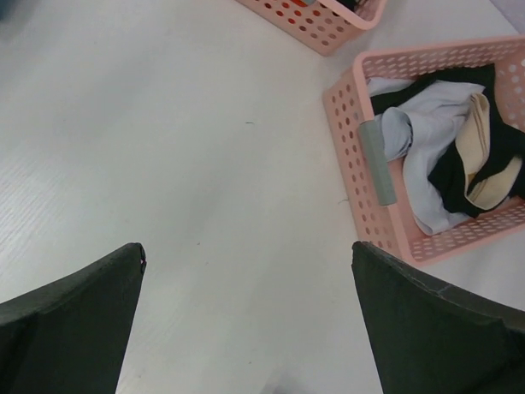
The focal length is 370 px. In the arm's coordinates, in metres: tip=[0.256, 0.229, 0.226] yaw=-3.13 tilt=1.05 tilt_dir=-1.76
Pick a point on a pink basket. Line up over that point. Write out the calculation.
Pink basket: at (386, 227)
Spot straight below the gripper: (175, 252)
Error right in the image ~ 0.196 m
Error up in the image ~ 0.024 m
Image right, in the arm's axes = (cos(yaw), sin(yaw)) = (cos(-3.13), sin(-3.13)) = (-1.000, -0.012)
Image up, in the arm's axes = (-sin(yaw), cos(yaw)) = (0.012, -1.000)
Move = error right * image right + error up * image up = 0.196 * (-1.000, -0.012) + 0.024 * (0.012, -1.000) = (-0.196, -0.026) m
Goal = tip + move = (0.256, 0.229) + (-0.196, -0.026) = (0.060, 0.203) m
Distance to move = sqrt((-0.196)**2 + (-0.026)**2) = 0.198 m
Lined up before moving (within 0.02 m)? 0.198 >= 0.02, so no
